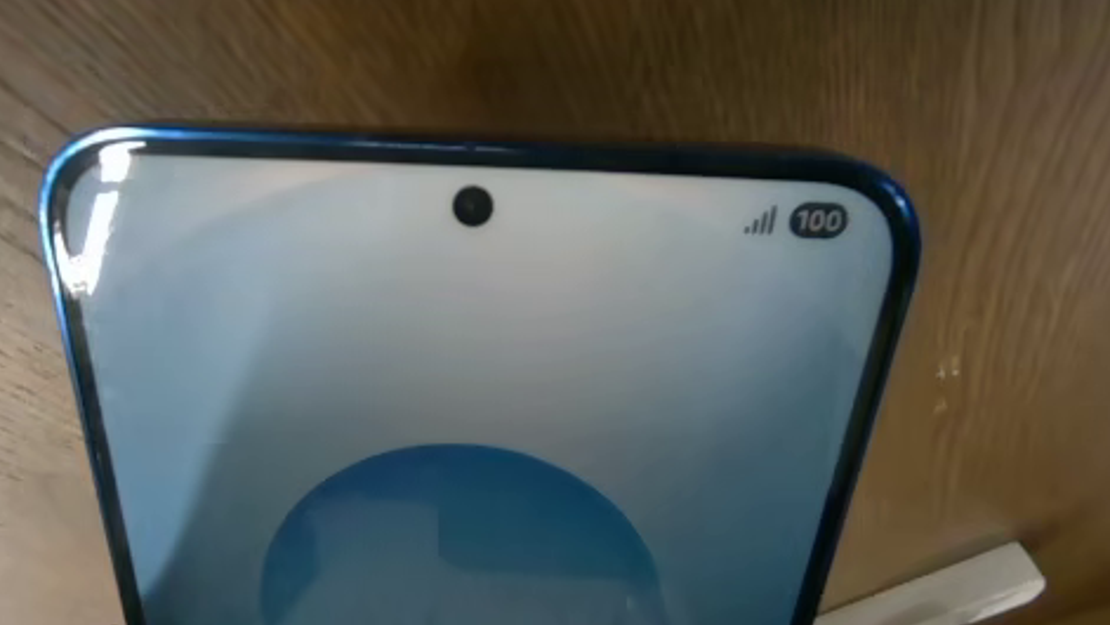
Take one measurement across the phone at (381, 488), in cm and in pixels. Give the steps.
True span: about 7.8 cm
Opposite edges: (96, 477), (845, 507)
Apparent span = sqrt((845 - 96)^2 + (507 - 477)^2) = 750 px
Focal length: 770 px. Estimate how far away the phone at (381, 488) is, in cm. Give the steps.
Depth = focal length * true span / apparent span = 770 * 7.8 / 750 = 8.0 cm
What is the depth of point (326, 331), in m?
0.07
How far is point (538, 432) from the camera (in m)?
0.08
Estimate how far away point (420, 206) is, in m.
0.07
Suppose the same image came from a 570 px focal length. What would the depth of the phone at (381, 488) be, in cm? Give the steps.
Depth = focal length * true span / apparent span = 570 * 7.8 / 750 = 5.9 cm
